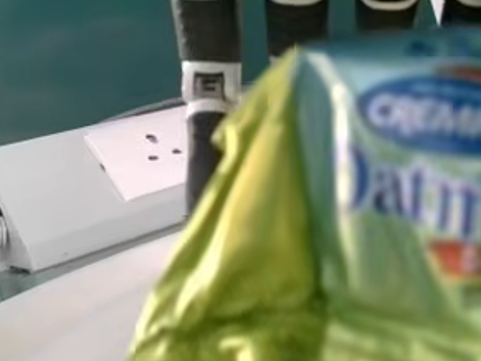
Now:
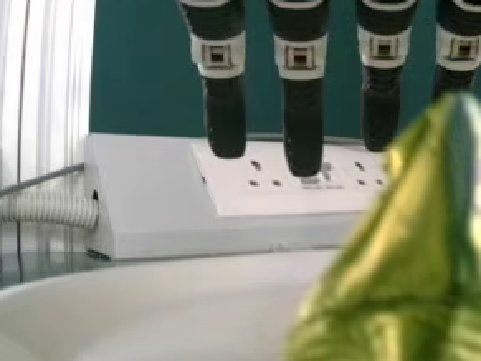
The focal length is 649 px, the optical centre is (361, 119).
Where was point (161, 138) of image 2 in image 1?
[51, 136]
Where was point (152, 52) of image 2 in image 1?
[22, 51]
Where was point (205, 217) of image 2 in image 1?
[114, 205]
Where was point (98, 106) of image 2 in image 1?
out of view
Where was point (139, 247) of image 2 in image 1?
[56, 253]
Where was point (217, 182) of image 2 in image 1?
[116, 167]
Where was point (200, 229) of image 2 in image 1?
[111, 218]
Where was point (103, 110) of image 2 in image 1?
out of view
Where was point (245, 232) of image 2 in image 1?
[156, 209]
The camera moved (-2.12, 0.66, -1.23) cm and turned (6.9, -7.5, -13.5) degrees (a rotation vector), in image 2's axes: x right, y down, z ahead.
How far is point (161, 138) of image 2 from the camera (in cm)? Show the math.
In image 1: (51, 136)
Lens distortion: too large to triangulate
Depth ≈ 52.8 cm
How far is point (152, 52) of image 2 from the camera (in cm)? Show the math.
In image 1: (22, 51)
Lens distortion: too large to triangulate
Depth ≈ 54.9 cm
